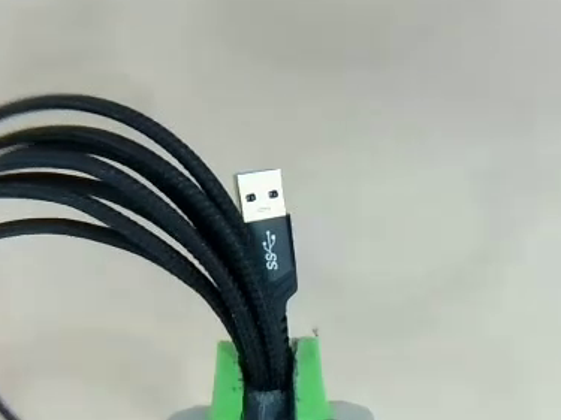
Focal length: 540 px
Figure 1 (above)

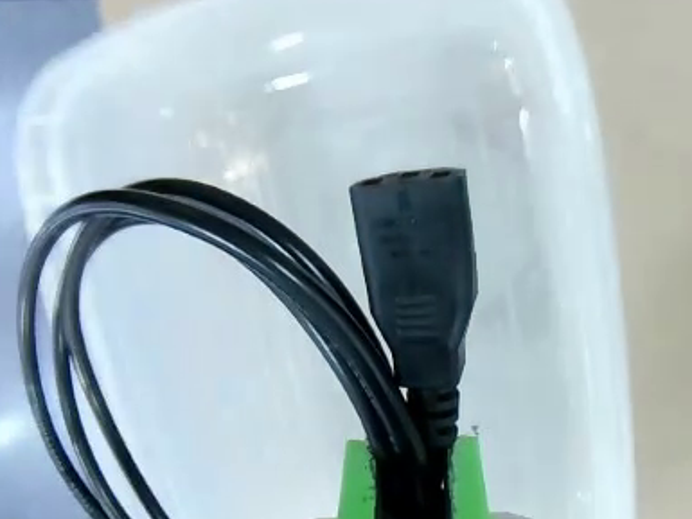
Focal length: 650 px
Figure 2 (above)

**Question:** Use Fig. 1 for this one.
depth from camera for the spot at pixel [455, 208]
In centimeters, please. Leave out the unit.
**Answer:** 30

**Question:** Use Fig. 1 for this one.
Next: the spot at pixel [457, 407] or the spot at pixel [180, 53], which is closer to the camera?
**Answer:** spot at pixel [180, 53]

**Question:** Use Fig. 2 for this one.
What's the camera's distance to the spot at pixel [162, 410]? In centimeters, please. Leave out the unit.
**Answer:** 36

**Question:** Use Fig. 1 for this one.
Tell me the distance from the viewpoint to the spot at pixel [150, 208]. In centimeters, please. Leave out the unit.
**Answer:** 13

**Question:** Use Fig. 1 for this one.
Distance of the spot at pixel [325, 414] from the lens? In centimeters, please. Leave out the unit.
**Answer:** 11

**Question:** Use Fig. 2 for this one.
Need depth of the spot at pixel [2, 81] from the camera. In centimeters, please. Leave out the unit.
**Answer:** 148

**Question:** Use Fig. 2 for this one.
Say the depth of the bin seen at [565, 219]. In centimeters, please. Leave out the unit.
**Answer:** 28

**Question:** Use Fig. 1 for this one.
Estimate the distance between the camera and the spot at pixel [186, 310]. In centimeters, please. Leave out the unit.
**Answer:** 32

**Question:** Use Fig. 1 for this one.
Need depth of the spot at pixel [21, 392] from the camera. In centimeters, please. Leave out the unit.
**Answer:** 34

